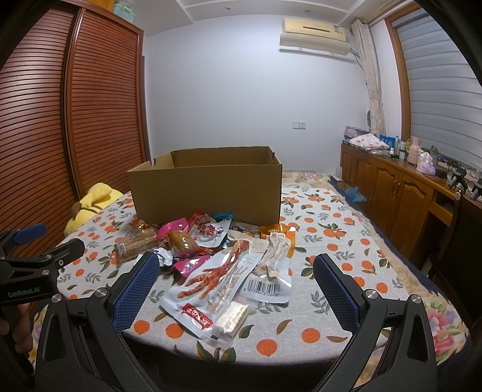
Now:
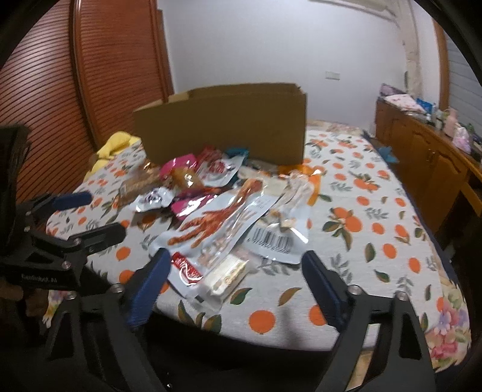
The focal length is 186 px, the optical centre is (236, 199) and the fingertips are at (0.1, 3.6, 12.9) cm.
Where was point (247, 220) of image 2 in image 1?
[241, 275]
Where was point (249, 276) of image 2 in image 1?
[249, 317]
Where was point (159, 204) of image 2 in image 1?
[161, 263]
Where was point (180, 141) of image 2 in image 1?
[171, 203]
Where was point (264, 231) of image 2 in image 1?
[256, 282]
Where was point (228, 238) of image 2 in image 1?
[228, 289]
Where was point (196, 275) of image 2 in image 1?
[207, 320]
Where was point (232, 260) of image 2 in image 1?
[235, 306]
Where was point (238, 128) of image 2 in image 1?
[223, 195]
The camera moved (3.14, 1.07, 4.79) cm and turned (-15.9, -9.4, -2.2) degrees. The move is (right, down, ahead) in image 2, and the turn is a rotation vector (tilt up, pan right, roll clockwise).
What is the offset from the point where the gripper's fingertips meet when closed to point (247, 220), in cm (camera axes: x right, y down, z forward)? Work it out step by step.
In image 1: (241, 275)
Lens distortion: small
With the camera's turn undone = (241, 275) rotated by (15.9, 9.4, 2.2) degrees = (269, 221)
Disparity in x = 269 − 247 = 22 px
Pixels from centre = 269 − 236 = 33 px
Depth = (focal length × move right − pixels from centre × move ahead) / disparity = (186 × 3.14 − 33 × 4.79) / 22 = (584.04 − 158.07) / 22 = 425.97 / 22 = 19.4 cm
Right of the camera = (x − centre x) × depth / focal length = (247 − 236) × 19.4 / 186 = 1.1 cm
Down from the camera = (y − centre y) × depth / focal length = (220 − 199) × 19.4 / 186 = 2.2 cm
Offset = (right, down, depth) − fingertips = (1.1, 2.2, 19.4) − (0.1, 3.6, 12.9) = (1.0, -1.4, 6.5) cm
Between the fingers? no
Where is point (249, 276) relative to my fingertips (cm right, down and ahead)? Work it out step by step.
In image 1: (249, 317)
Lens distortion: large, but it mostly cancels out here
With the camera's turn undone = (249, 317) rotated by (15.9, 9.4, 2.2) degrees = (274, 257)
Disparity in x = 274 − 249 = 25 px
Pixels from centre = 274 − 236 = 38 px
Depth = (focal length × move right − pixels from centre × move ahead) / disparity = (186 × 3.14 − 38 × 4.79) / 25 = (584.04 − 182.02) / 25 = 402.02 / 25 = 16.1 cm
Right of the camera ≈ 1.2 cm
Down from the camera ≈ 7.1 cm
Offset = (right, down, depth) − fingertips = (1.2, 7.1, 16.1) − (0.1, 3.6, 12.9) = (1.1, 3.5, 3.2) cm
Between the fingers? no
